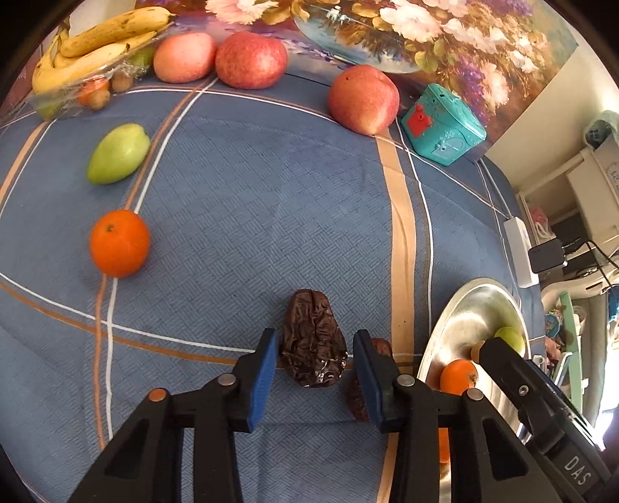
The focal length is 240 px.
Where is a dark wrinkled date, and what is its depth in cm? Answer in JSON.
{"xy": [312, 350], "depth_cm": 11.6}
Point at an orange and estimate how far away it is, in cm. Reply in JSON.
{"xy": [121, 236], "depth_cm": 9.4}
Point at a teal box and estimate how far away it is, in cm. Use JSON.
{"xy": [441, 128], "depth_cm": 20.9}
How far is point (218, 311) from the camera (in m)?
0.131
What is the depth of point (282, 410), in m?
0.126
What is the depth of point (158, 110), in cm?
14.8
